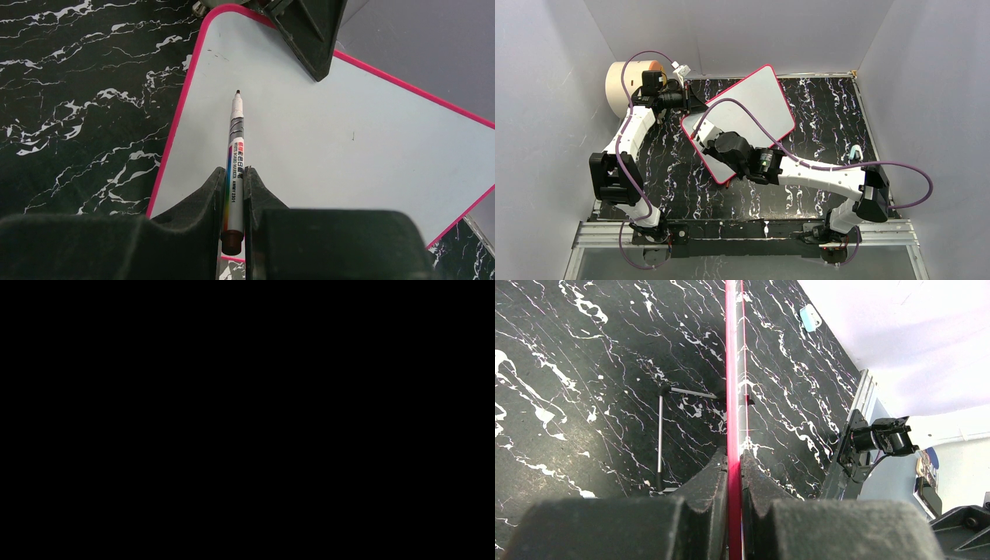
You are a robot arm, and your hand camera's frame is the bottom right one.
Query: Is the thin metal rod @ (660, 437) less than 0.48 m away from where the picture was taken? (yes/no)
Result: yes
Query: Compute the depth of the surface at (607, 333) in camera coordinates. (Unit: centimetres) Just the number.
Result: 35.1
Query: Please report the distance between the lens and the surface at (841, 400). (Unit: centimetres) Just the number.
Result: 68.8
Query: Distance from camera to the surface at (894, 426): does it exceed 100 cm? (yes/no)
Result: no
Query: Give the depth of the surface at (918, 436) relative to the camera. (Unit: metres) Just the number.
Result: 0.530
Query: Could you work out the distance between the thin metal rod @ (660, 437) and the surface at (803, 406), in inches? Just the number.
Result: 13.6
